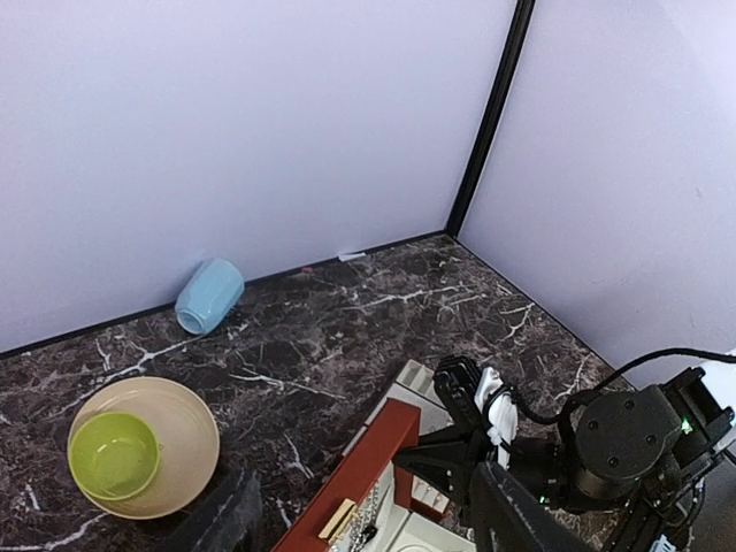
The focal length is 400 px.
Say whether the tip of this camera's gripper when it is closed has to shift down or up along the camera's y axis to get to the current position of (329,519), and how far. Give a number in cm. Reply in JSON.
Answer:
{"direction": "down", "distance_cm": 9.7}

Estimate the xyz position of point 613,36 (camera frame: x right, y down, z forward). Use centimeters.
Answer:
(51.3, -48.4, 57.3)

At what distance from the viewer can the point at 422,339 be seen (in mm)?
675

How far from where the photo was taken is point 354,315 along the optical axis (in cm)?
69.3

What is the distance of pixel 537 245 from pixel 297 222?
56.2 cm

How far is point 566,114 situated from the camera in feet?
2.37

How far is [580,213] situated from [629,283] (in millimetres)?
187

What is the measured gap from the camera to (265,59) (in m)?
0.49

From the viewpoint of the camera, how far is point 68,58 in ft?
1.08

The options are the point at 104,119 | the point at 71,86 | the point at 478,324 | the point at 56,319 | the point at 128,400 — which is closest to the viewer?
the point at 71,86

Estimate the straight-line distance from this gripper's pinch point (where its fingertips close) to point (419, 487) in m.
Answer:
0.41

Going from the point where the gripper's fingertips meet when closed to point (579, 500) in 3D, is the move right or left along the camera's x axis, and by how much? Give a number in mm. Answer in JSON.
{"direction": "right", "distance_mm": 159}

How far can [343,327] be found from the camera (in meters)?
0.67

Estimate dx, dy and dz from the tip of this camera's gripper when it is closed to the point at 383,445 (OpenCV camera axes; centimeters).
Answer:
(1.6, 6.8, 17.7)

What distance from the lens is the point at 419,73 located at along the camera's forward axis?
0.68 meters

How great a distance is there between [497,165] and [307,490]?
82.6 centimetres

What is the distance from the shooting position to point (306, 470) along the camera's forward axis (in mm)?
449

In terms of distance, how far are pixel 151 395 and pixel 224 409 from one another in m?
0.10

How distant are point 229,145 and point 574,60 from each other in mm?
712

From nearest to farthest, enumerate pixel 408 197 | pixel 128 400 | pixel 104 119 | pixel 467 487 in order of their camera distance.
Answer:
1. pixel 467 487
2. pixel 104 119
3. pixel 128 400
4. pixel 408 197

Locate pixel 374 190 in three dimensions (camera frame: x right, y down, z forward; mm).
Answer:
(33, -178, 794)

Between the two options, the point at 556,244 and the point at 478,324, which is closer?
the point at 478,324

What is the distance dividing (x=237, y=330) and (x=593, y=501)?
54.1 cm

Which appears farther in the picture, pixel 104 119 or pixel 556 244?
pixel 556 244

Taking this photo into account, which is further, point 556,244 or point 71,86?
point 556,244

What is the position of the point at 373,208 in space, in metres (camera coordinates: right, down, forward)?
(0.031, -0.145, 0.823)

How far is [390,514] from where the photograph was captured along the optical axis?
36.3 cm
